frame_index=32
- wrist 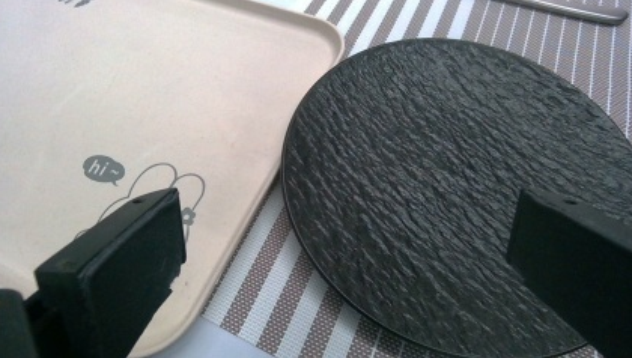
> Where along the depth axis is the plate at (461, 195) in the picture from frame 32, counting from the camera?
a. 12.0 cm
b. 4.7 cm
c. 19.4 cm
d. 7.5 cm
c
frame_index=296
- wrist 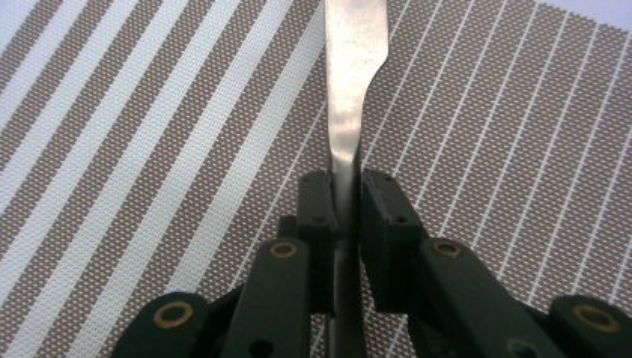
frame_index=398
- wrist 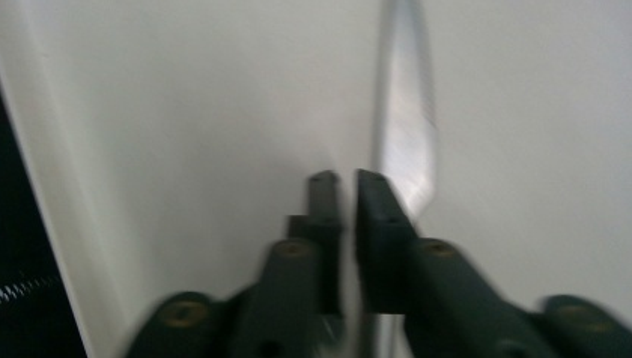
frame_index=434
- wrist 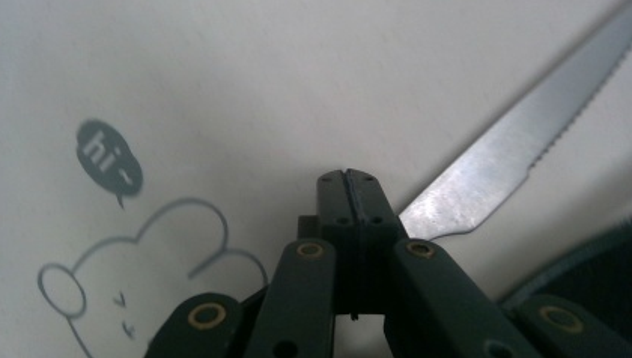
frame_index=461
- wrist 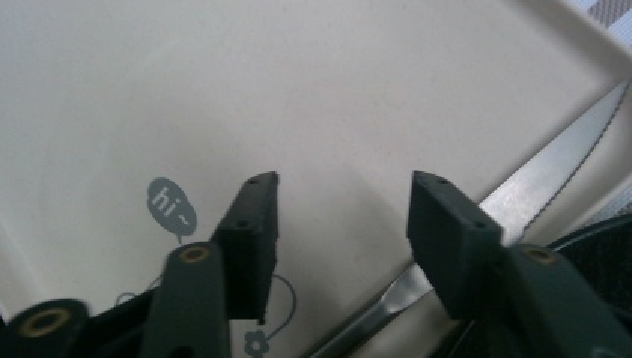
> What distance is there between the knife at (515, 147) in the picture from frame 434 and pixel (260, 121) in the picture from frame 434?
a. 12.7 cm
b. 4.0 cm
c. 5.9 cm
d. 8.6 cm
d
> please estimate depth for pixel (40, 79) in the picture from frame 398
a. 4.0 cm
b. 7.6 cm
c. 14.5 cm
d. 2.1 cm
c
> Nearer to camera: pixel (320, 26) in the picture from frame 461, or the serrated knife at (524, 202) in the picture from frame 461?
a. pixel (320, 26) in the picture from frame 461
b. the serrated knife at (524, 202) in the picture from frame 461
b
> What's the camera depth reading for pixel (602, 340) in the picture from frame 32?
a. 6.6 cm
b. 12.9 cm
a
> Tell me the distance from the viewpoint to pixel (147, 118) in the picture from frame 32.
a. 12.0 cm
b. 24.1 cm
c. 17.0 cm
b
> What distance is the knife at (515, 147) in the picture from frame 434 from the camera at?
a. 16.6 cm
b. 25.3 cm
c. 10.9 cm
c
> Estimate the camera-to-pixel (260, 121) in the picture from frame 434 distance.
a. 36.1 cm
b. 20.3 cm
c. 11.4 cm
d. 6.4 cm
c
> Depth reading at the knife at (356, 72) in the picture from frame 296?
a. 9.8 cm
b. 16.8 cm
a
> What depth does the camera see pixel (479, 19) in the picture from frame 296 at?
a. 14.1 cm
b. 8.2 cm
a
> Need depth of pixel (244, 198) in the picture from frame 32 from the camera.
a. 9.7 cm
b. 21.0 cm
b
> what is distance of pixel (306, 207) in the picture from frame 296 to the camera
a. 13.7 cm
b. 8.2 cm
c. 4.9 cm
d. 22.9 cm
b
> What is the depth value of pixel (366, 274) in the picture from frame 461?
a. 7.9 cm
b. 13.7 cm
b
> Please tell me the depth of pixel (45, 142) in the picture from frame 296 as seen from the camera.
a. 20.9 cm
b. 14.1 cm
b
